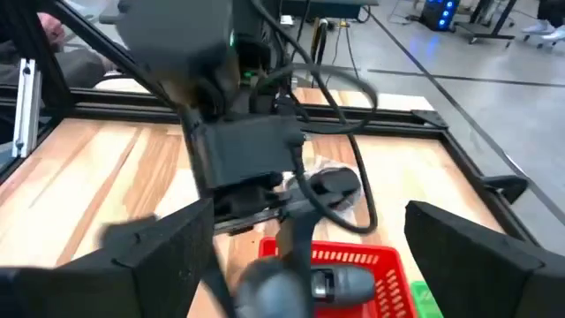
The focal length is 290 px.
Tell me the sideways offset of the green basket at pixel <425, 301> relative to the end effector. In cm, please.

Right 13.0 cm

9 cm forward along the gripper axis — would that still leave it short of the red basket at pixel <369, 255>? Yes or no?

Yes

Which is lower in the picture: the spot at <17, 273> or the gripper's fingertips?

The spot at <17, 273>

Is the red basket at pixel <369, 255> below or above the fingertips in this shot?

Below

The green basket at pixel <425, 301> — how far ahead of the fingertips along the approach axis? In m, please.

About 0.120 m

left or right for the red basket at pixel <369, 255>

Right

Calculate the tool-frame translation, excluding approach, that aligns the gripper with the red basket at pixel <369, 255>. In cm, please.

Right 8.5 cm; down 15.6 cm

